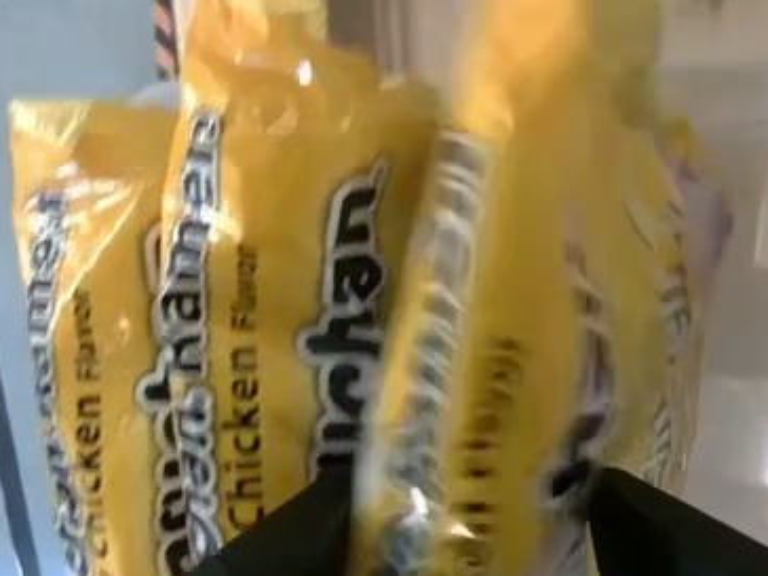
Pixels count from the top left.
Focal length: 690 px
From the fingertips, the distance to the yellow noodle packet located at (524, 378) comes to 3.2 centimeters.
